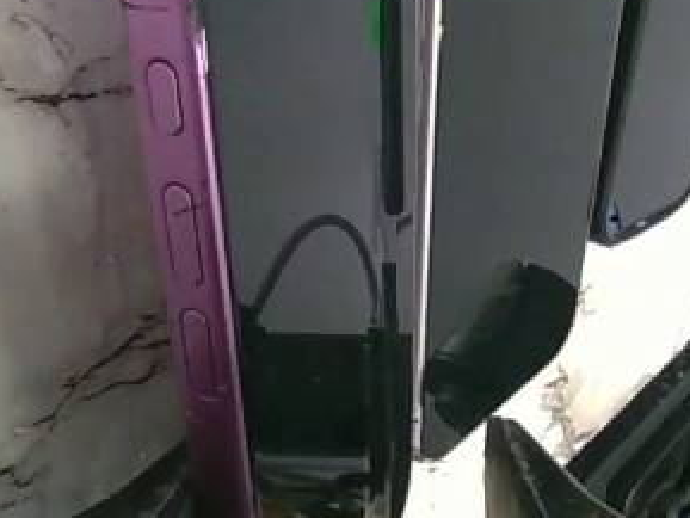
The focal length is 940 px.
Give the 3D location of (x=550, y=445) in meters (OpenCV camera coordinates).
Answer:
(0.062, 0.057, 0.279)

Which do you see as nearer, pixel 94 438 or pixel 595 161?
pixel 94 438

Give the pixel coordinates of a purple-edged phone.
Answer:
(290, 48)

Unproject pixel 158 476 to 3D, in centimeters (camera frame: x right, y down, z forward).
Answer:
(-2.3, 2.7, 11.5)

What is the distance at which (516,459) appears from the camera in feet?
0.386

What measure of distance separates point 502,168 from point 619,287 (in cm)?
12.3

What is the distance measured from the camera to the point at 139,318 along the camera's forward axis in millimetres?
129

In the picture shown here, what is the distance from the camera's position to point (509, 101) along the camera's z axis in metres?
0.176

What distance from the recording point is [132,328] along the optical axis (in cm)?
12.9

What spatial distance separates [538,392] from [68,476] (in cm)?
15.9

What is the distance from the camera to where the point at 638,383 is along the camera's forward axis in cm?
33.4

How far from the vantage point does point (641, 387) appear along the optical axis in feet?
1.110

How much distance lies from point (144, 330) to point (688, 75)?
17.7 cm

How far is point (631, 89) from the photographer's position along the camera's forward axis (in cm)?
21.8

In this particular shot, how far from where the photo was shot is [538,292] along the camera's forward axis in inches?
8.41

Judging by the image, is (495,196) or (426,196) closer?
(426,196)

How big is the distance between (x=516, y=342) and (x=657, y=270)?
12.1cm

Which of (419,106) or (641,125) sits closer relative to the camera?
(419,106)
